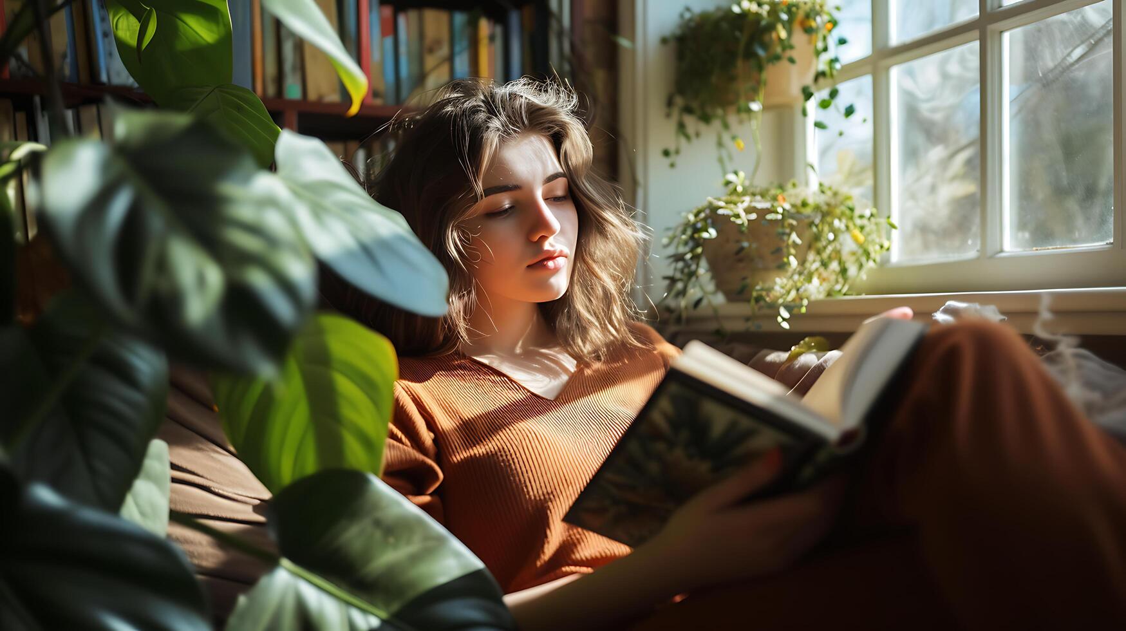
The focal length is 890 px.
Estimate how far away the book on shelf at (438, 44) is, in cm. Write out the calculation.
Edges: (437, 9), (436, 88)
Actual size ≈ 19.6 cm
Apparent size = √((437 - 436)² + (88 - 9)²) = 79 px
Distance from the camera = focal length × actual size / apparent size = 890 × 19.6 / 79 = 220.8 cm
